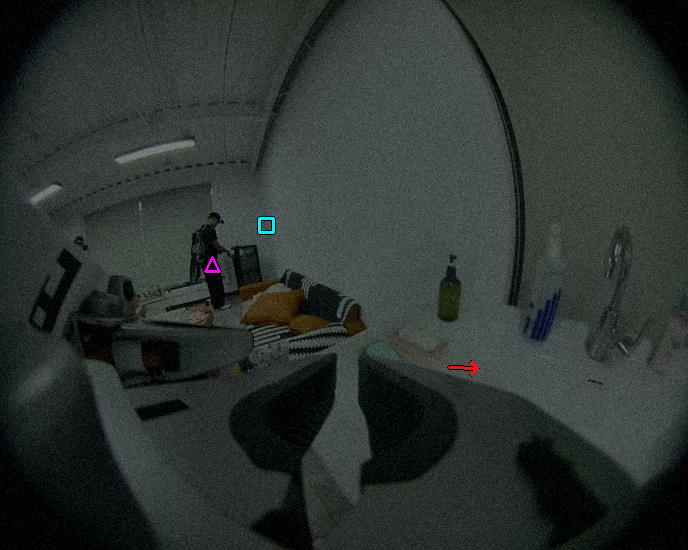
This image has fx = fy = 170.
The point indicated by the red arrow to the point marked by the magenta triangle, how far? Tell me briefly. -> I'd say 313.9 centimetres.
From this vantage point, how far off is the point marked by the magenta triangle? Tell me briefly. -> Depth: 232.4 centimetres.
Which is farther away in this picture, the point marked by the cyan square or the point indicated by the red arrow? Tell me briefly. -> The more distant is the point marked by the cyan square.
